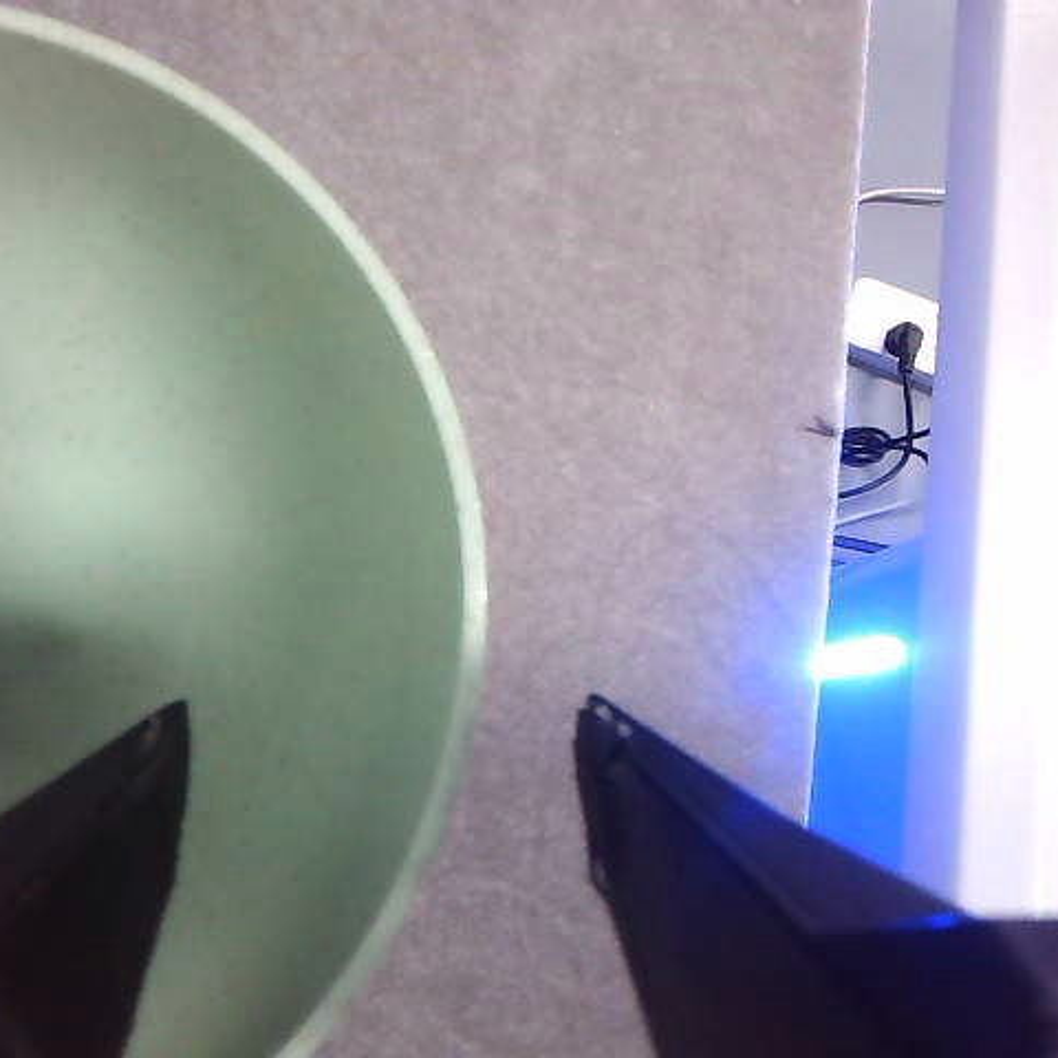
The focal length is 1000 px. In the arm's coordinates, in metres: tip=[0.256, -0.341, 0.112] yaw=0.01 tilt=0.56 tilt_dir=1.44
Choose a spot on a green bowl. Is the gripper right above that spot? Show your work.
Green bowl: pixel (67, 435)
Going straight down, the gripper lands at: (379, 732)
Gap right in the image ≈ -0.058 m
Gap up in the image ≈ 0.059 m
Image right, in the arm's axes = (cos(yaw), sin(yaw)) = (cos(0.01), sin(0.01)) = (1.000, 0.010)
Image up, in the arm's axes = (-sin(yaw), cos(yaw)) = (-0.010, 1.000)
Move = gap right · image right + gap up · image up = -0.058 · (1.000, 0.010) + 0.059 · (-0.010, 1.000) = (-0.059, 0.058) m
Goal = tip + move = (0.256, -0.341) + (-0.059, 0.058) = (0.197, -0.283) m
Distance to move = √((-0.059)² + 0.058²) = 0.083 m
Lined up (within 0.02 m)? 0.083 ≥ 0.02, so no
